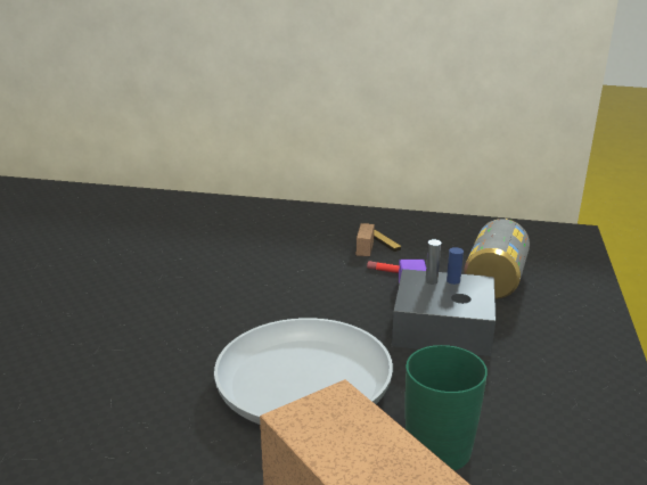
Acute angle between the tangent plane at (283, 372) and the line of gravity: 90 deg
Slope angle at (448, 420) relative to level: 88 deg
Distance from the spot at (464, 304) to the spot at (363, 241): 249 mm
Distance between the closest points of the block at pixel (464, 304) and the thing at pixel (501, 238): 25 mm
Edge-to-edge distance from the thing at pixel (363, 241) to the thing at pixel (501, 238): 150 mm
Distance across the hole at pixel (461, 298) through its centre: 24 mm
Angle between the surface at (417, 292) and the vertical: 90 deg
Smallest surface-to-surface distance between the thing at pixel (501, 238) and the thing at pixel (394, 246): 116 mm
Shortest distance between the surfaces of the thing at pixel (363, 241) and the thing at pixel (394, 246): 6 mm
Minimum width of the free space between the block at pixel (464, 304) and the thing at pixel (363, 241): 135 mm
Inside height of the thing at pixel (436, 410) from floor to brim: 87 mm
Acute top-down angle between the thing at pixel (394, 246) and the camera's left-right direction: 59 deg
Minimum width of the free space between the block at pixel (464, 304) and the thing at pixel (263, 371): 29 mm
